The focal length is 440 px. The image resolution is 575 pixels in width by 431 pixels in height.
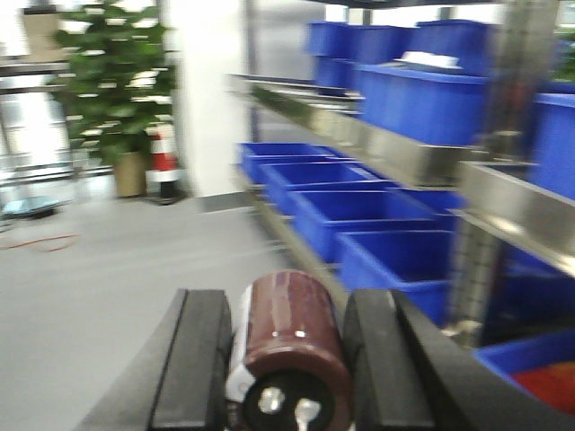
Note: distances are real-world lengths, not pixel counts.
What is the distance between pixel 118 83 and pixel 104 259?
3.415 feet

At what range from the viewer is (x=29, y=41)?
8.000 ft

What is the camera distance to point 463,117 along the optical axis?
94.0 cm

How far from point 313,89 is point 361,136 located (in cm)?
101.5

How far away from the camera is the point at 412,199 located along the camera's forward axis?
171.1 cm

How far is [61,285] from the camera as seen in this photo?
1.867 m

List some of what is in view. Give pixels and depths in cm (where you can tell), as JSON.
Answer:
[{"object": "white wall", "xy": [202, 90], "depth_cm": 231.6}, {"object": "dark brown round capacitor", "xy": [292, 337], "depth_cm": 10.1}, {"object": "grey floor", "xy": [118, 270], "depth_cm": 195.8}, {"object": "tan pot", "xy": [130, 175], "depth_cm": 267.6}, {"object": "shiny steel shelf", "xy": [395, 148], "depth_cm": 99.7}, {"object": "blue bins", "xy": [346, 216]}]

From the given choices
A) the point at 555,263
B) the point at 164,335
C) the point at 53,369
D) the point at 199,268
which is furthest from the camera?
the point at 199,268

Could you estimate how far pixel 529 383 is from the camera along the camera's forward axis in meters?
0.978

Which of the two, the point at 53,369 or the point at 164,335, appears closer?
the point at 164,335

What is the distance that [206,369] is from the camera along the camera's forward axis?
8.8cm

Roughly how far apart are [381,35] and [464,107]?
88.6 cm

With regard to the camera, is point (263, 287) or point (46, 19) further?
point (46, 19)

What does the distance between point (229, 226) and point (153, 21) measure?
4.111 ft

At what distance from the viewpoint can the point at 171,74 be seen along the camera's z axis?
8.641ft

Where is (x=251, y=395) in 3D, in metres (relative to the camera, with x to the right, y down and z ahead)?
(-0.008, 0.041, 0.095)

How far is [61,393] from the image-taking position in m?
1.322

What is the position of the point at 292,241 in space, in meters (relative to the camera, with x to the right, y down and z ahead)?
(0.020, 0.150, 1.656)
